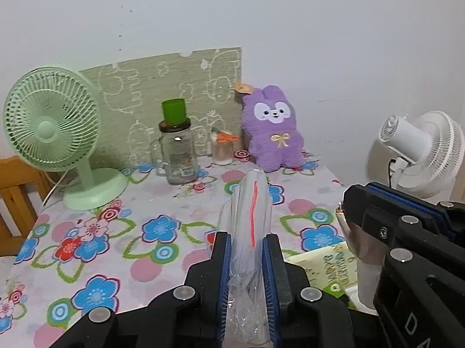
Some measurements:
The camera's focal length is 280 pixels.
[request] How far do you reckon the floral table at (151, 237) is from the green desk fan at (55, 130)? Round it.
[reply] About 26 centimeters, straight-line.
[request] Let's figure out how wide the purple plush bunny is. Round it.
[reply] About 12 centimeters, judging by the image.
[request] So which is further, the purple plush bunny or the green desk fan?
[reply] The purple plush bunny is the farther one.
